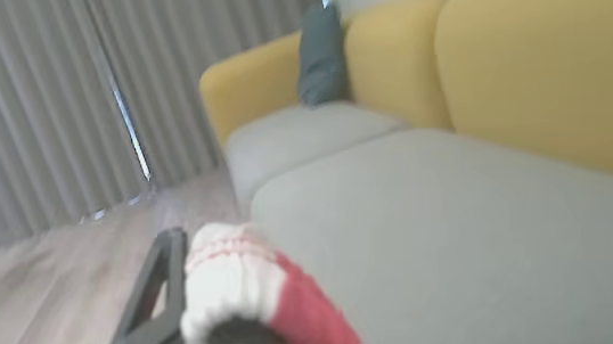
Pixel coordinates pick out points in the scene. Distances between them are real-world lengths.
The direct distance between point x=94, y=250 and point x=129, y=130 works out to 107.8 centimeters.
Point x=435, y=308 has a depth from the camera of 72.5 centimeters.
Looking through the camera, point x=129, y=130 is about 361.5 centimeters away.
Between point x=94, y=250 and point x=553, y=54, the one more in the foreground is point x=553, y=54.
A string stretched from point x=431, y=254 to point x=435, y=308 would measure 13.0 centimeters.
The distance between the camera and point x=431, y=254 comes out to 84.3 centimeters.
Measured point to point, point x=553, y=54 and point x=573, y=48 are 6.9 centimeters apart.
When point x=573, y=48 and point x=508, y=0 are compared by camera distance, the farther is point x=508, y=0.
